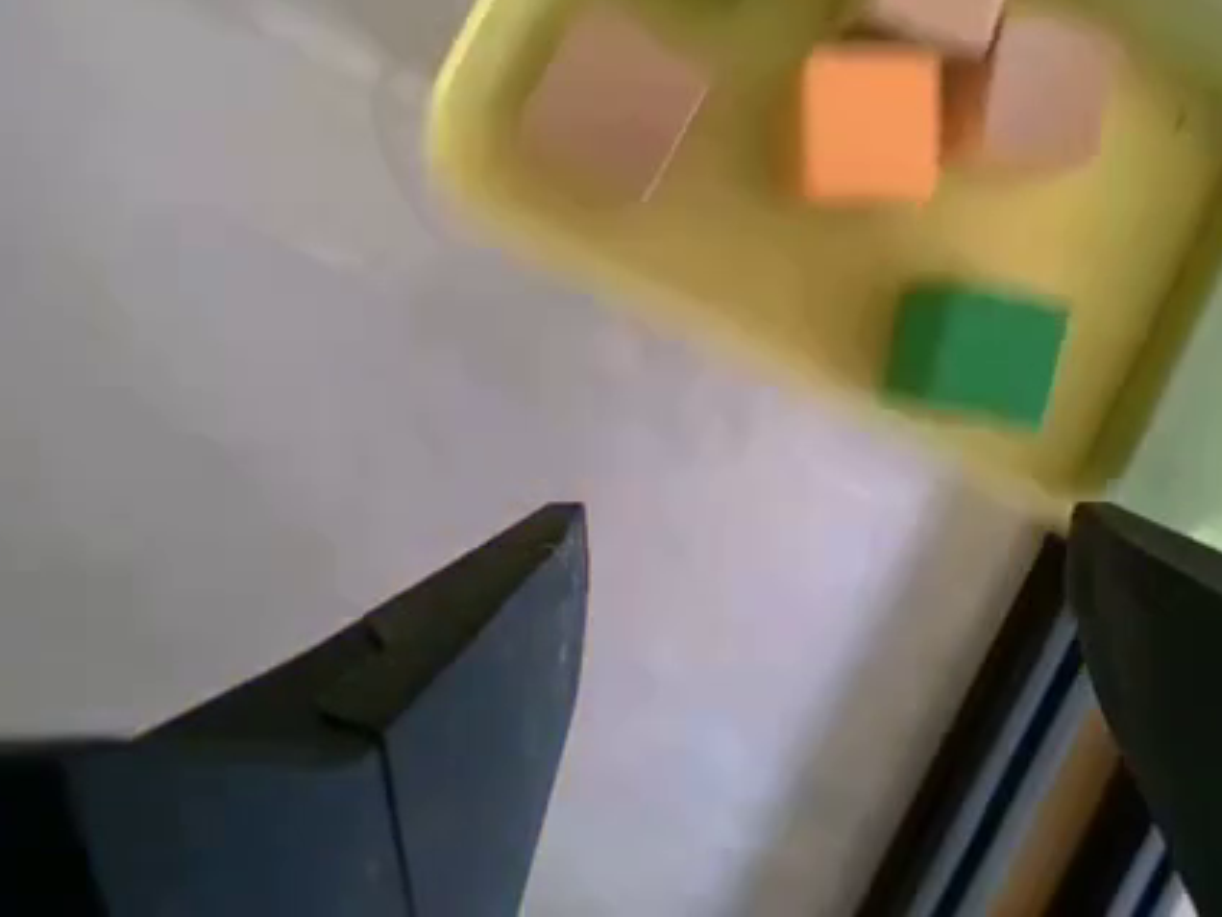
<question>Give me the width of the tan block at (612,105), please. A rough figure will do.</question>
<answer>roughly 30 mm</answer>
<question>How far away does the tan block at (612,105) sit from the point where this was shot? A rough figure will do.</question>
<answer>roughly 190 mm</answer>
